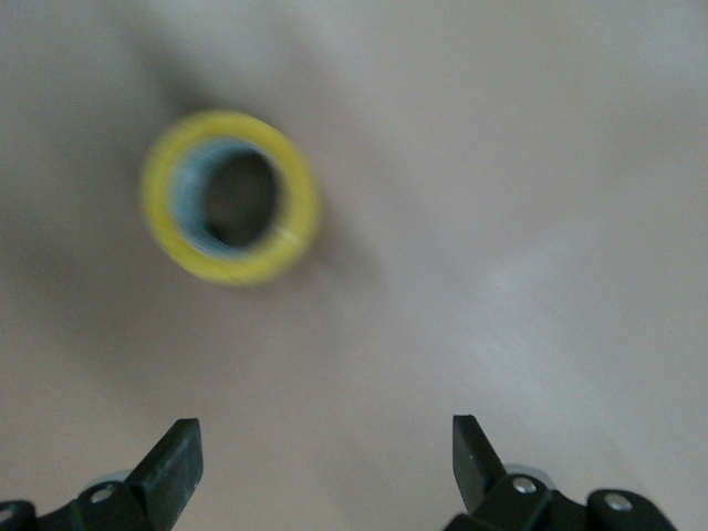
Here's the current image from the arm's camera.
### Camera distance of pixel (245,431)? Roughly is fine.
35 centimetres.

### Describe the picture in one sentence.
A slightly blurry roll of yellow tape with a light blue inner core sits on a plain pale grey surface, with two black gripper fingers reaching in from the bottom edge.

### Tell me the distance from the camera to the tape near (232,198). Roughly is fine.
32 centimetres.

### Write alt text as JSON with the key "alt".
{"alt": "Blurry view of a yellow tape roll on a pale surface, with black gripper fingers at the bottom left and right."}

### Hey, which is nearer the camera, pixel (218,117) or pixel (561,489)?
Pixel (218,117).

